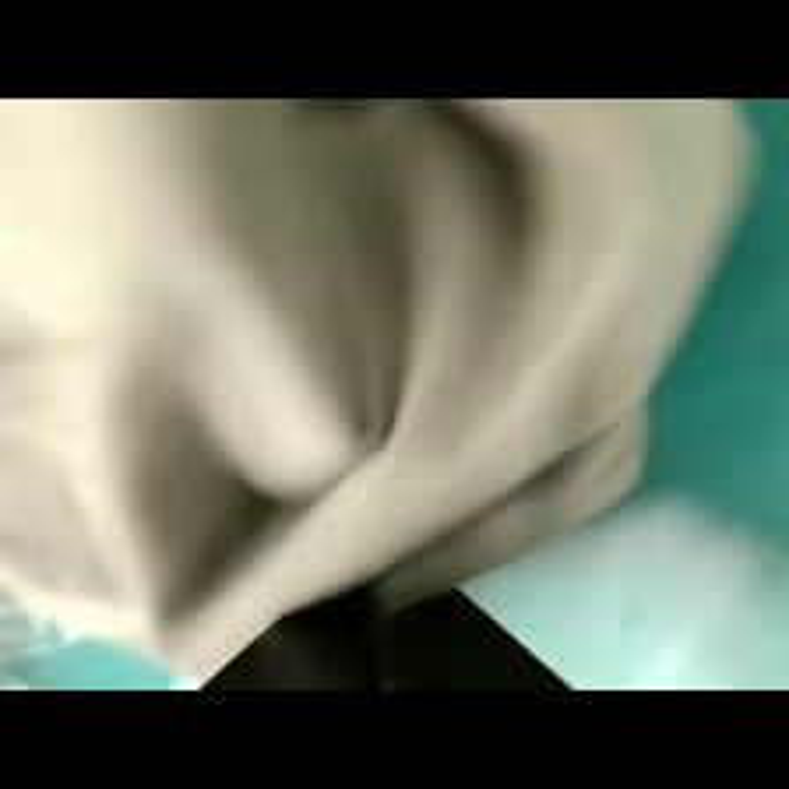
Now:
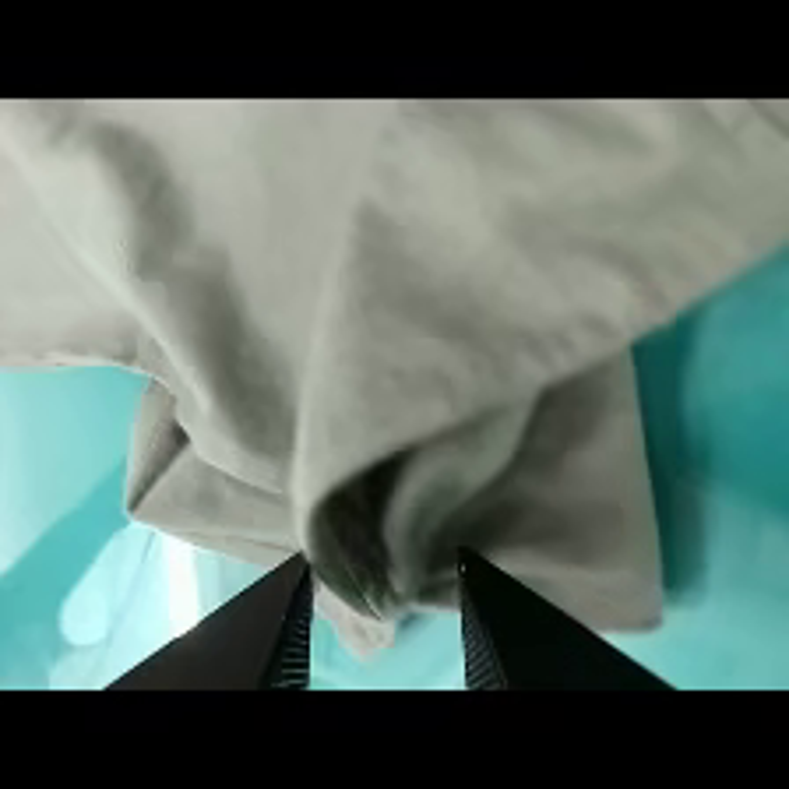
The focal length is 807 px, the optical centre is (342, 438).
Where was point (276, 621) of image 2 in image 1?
on the gripper
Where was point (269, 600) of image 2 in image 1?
on the gripper
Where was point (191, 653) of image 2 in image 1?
on the gripper
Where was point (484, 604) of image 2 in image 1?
on the gripper
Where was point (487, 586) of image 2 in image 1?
on the gripper
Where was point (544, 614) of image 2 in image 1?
on the gripper
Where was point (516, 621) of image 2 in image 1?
on the gripper
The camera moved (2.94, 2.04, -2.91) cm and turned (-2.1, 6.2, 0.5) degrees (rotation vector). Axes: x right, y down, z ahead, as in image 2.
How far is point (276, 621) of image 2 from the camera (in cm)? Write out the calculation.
In image 1: it moves with the camera, so can't triangulate
Depth ~ 13.1 cm
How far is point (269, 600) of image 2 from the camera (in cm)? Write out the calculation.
In image 1: it moves with the camera, so can't triangulate
Depth ~ 13.8 cm
